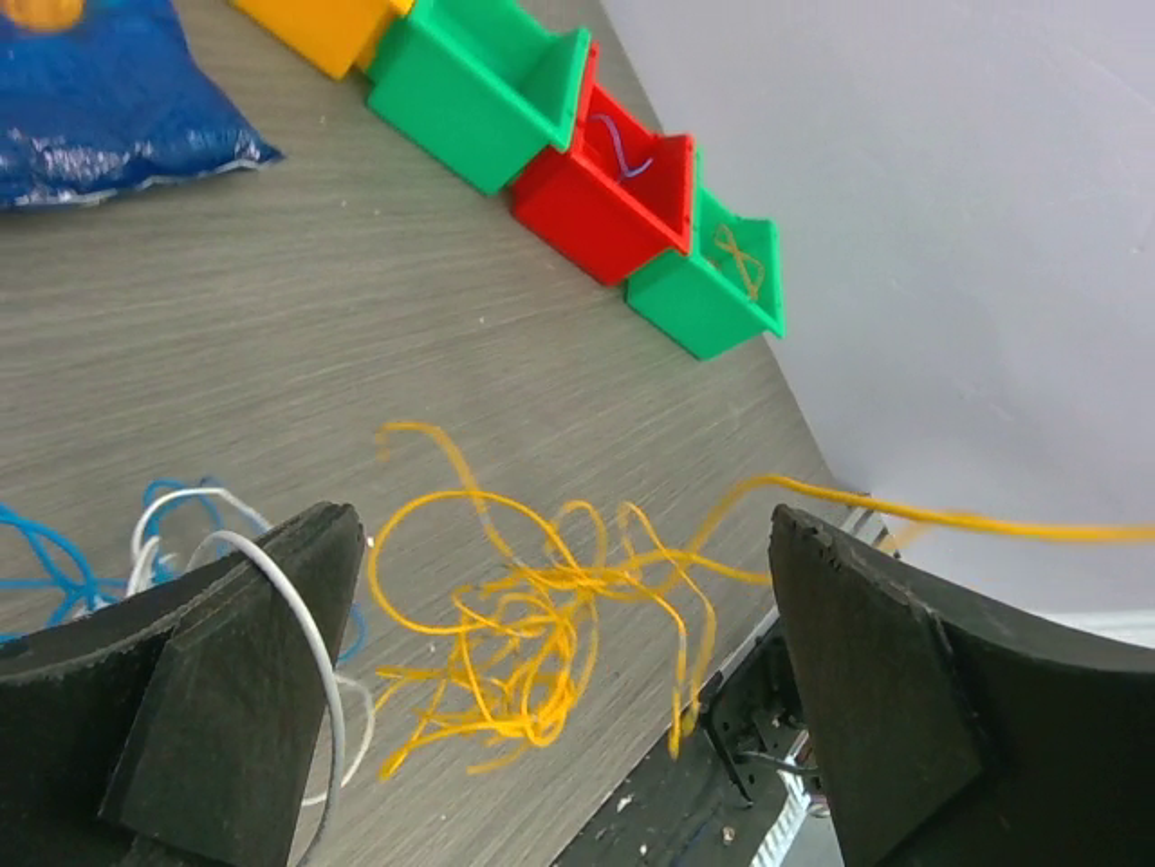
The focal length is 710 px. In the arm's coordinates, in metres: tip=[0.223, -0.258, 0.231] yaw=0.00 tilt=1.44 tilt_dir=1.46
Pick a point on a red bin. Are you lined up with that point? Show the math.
Red bin: pixel (605, 226)
Spot straight below the gripper: (218, 679)
Offset right in the picture ≈ 0.173 m
Offset up in the picture ≈ 0.329 m
Picture right, in the arm's axes = (cos(yaw), sin(yaw)) = (cos(0.00), sin(0.00)) = (1.000, 0.000)
Picture up, in the arm's axes = (-sin(yaw), cos(yaw)) = (0.000, 1.000)
Move = offset right * picture right + offset up * picture up = 0.173 * (1.000, 0.000) + 0.329 * (0.000, 1.000) = (0.173, 0.329) m
Goal = tip + move = (0.223, -0.258) + (0.173, 0.329) = (0.396, 0.071) m
Length of the move = sqrt(0.173^2 + 0.329^2) = 0.372 m
Lined up (within 0.02 m)? 0.372 >= 0.02, so no
